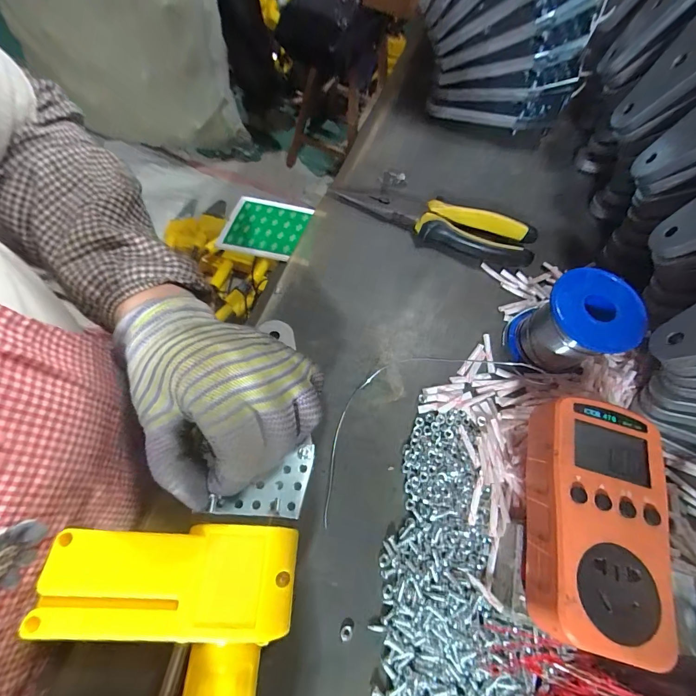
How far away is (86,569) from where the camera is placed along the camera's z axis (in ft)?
0.530

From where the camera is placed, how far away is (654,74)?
0.881 ft

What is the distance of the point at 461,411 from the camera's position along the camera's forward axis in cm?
26.1

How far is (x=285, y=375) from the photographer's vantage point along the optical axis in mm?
197

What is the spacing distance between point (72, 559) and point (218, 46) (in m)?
1.478

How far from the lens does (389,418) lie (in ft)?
0.840

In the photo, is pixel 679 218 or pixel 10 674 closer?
pixel 10 674

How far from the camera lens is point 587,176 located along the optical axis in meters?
0.368

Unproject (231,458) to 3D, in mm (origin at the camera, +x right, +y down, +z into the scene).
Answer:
(-56, 53, 169)

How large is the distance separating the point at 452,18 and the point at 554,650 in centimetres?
46.8

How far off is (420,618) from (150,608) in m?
0.145

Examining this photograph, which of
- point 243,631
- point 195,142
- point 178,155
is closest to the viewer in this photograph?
point 243,631

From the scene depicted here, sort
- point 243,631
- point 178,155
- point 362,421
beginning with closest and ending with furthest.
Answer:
point 243,631, point 362,421, point 178,155

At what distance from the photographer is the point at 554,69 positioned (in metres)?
0.309

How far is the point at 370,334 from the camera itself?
280 millimetres

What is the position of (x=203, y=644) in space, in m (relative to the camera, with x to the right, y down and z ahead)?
(-0.066, 0.136, 0.161)

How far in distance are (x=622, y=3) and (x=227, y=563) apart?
515 millimetres

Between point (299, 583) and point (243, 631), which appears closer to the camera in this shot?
point (243, 631)

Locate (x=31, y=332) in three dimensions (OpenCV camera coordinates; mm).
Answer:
(-149, -7, 165)

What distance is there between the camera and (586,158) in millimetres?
363

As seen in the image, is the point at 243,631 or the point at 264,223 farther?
the point at 264,223

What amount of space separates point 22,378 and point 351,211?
25.6 centimetres

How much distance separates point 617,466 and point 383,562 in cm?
15.0
